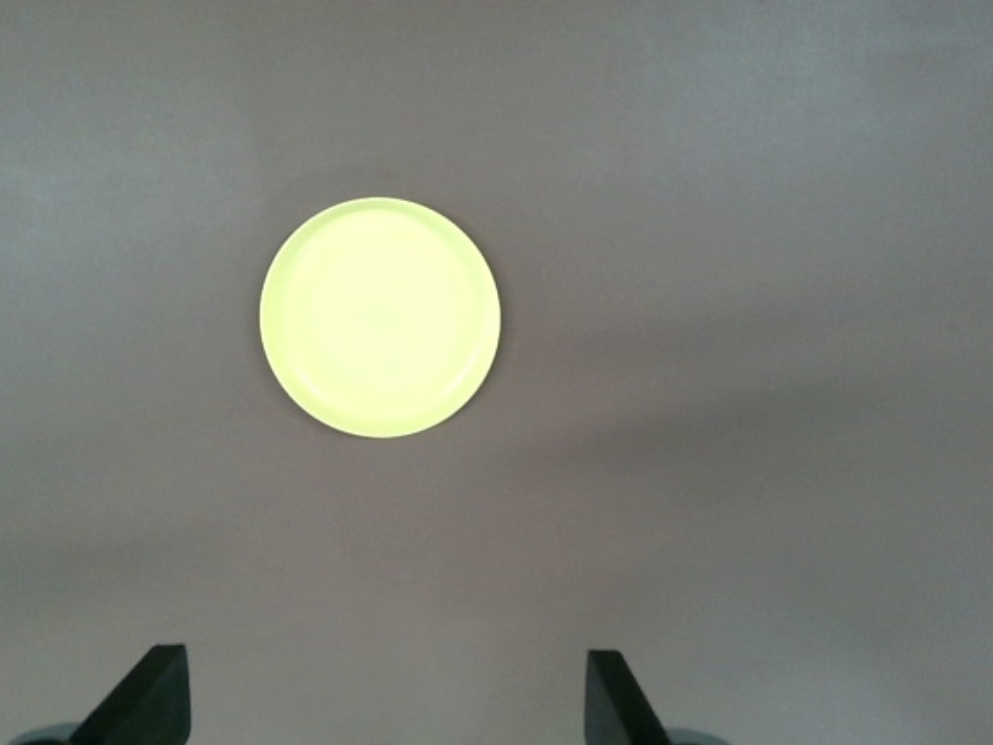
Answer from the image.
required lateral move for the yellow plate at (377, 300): left
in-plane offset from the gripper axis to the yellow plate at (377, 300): 3.3 centimeters to the left / 11.1 centimeters up
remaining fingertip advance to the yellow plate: 37.7 centimeters
